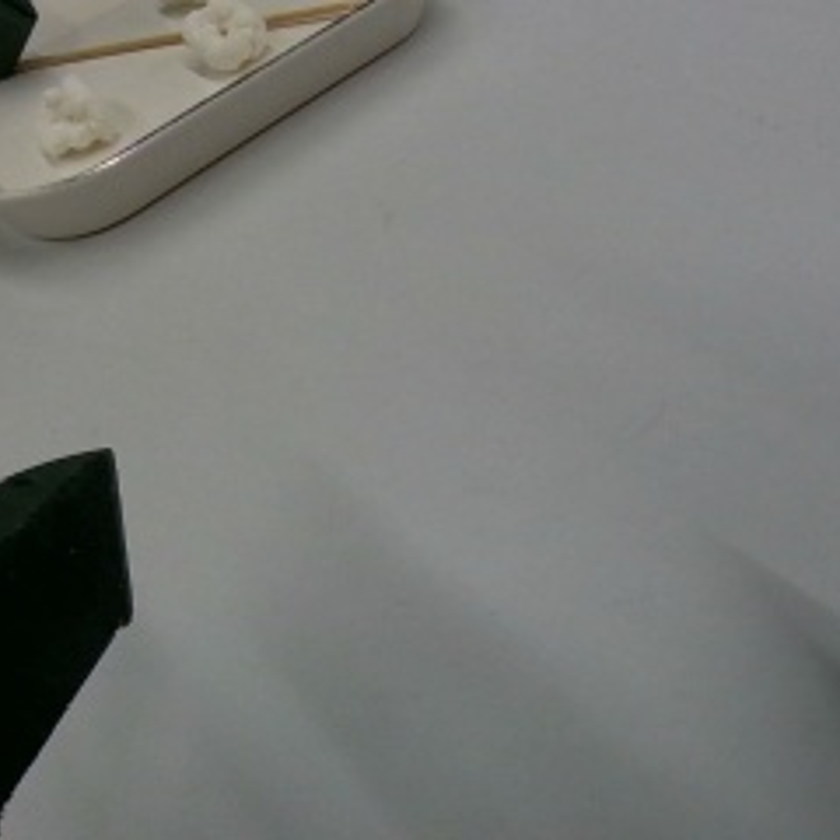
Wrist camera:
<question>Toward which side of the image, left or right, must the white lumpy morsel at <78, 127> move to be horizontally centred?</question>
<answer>right</answer>
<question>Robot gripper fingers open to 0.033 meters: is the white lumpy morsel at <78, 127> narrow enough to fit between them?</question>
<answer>yes</answer>
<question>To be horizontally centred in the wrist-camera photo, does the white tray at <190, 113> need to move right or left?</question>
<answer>right</answer>
